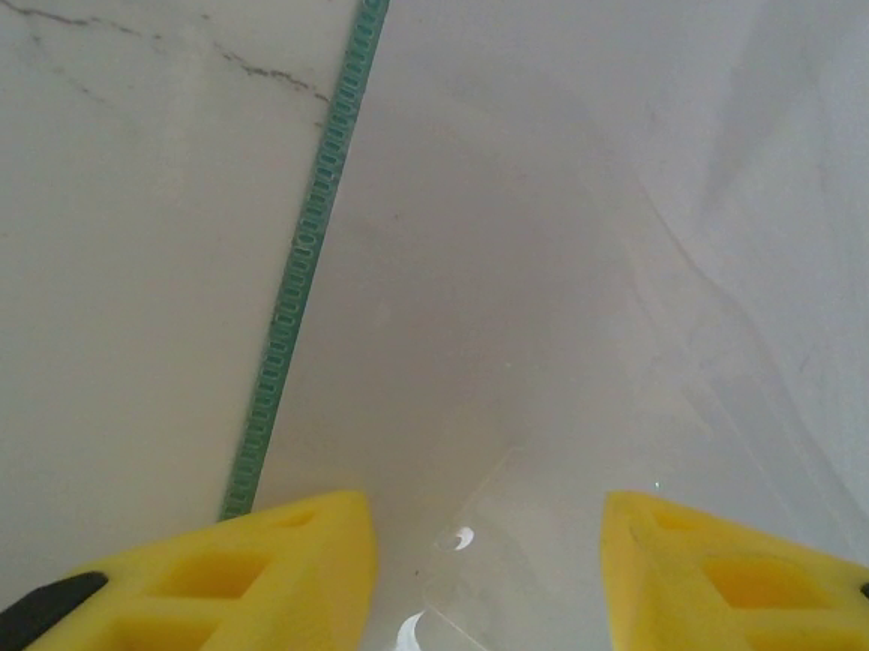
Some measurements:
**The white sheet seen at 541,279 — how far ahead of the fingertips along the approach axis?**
28 mm

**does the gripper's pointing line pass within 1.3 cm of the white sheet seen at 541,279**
no

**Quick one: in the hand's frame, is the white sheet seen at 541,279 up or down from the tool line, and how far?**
up: 30 mm

